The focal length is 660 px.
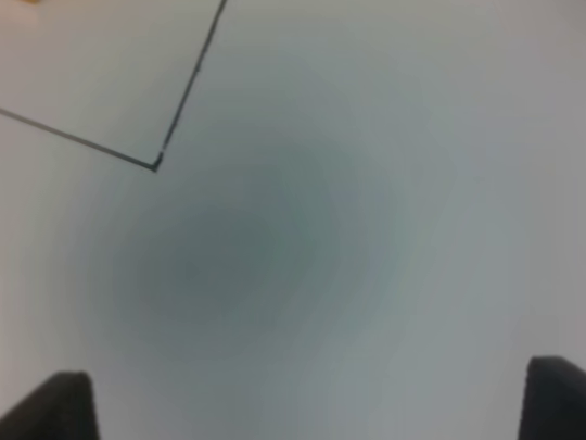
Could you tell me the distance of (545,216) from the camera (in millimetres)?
439

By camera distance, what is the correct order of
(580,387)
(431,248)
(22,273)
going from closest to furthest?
1. (580,387)
2. (22,273)
3. (431,248)

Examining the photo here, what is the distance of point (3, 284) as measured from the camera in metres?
0.32

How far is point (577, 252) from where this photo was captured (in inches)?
17.61

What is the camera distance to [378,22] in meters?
0.40

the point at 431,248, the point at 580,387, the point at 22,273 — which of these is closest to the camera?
the point at 580,387

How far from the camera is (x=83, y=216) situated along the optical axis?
0.34 metres

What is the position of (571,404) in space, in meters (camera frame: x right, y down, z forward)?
(0.041, 0.027, 0.100)

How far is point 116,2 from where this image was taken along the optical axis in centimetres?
34.7

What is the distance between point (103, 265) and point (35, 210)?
0.04 m

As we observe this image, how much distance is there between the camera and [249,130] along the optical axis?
1.209 ft

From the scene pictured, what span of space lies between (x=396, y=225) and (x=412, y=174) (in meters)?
0.03

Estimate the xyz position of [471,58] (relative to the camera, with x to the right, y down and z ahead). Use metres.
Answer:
(0.112, -0.102, 0.424)

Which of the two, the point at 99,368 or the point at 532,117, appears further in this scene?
the point at 532,117

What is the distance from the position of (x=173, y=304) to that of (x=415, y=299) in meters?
0.15

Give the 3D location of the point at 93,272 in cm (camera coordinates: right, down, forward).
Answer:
(-10.2, 2.7, 33.6)

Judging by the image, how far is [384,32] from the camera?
0.40 metres

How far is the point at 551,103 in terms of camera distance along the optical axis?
44.5 centimetres

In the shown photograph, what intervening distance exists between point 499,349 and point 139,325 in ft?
0.74

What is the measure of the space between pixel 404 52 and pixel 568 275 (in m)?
0.18

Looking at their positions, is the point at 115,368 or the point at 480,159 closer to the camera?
the point at 115,368

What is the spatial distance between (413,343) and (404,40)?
18.4cm

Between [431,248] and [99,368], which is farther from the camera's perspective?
[431,248]
